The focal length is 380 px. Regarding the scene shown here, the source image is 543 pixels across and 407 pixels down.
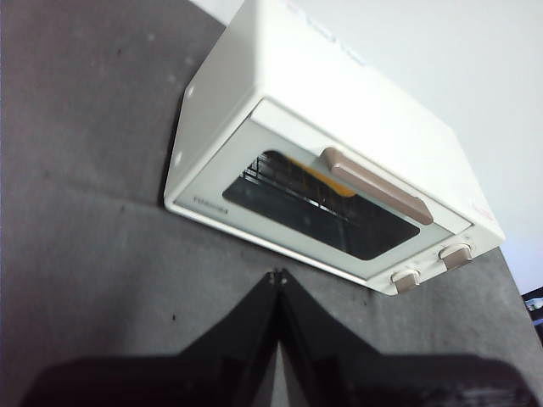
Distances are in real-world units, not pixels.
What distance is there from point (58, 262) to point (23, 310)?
47 mm

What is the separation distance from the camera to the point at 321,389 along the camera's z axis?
65mm

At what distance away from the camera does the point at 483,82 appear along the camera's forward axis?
0.823 meters

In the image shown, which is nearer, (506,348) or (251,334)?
(251,334)

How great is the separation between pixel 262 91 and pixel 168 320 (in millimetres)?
221

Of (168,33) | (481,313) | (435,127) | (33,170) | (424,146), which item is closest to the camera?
(33,170)

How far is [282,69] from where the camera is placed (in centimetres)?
32.4

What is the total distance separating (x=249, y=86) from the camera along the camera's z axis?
1.004ft

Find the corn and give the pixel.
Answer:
(327, 180)

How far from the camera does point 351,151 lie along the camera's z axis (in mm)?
337

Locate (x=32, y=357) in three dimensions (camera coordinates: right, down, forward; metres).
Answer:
(-0.175, 0.109, 0.275)

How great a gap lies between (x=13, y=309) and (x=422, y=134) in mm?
444

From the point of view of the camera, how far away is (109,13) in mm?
545

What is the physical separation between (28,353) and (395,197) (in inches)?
12.43

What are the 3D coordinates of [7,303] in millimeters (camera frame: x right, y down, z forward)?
(-198, 73, 282)

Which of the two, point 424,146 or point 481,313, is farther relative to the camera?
point 481,313

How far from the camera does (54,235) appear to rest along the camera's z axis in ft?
1.091

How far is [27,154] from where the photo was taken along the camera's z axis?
0.356m

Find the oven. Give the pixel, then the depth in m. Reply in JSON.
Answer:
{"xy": [339, 102], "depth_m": 0.362}
